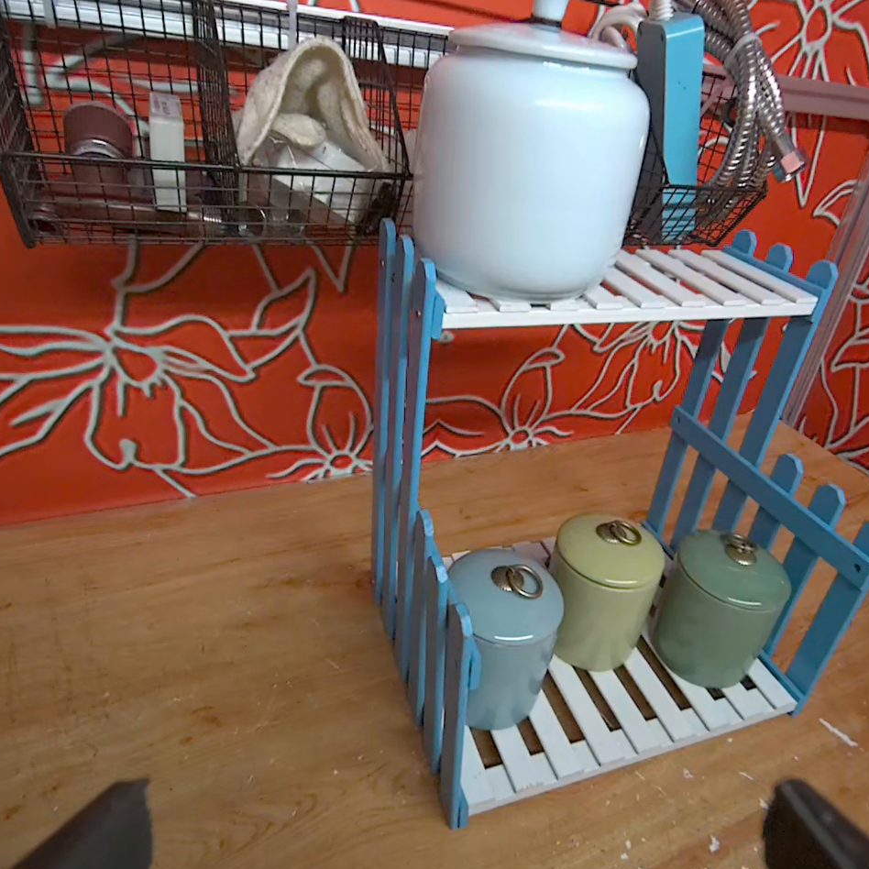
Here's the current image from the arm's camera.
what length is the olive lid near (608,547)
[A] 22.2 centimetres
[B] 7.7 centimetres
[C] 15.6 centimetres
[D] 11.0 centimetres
B
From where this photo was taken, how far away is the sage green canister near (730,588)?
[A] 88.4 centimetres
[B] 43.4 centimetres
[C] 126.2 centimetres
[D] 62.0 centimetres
B
